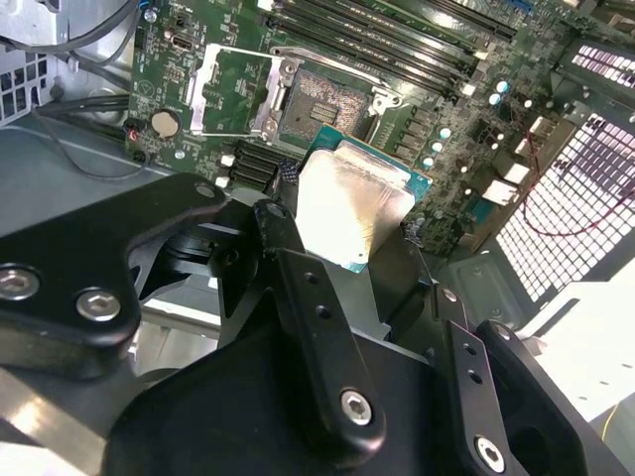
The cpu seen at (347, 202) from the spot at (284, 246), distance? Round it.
5 cm

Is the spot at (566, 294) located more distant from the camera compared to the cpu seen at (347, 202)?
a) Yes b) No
a)

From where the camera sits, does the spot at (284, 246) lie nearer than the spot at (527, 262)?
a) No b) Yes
b)

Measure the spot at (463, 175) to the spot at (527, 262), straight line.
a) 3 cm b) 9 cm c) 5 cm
b)

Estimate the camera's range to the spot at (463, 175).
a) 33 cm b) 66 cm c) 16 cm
a)

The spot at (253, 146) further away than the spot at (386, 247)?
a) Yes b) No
a)

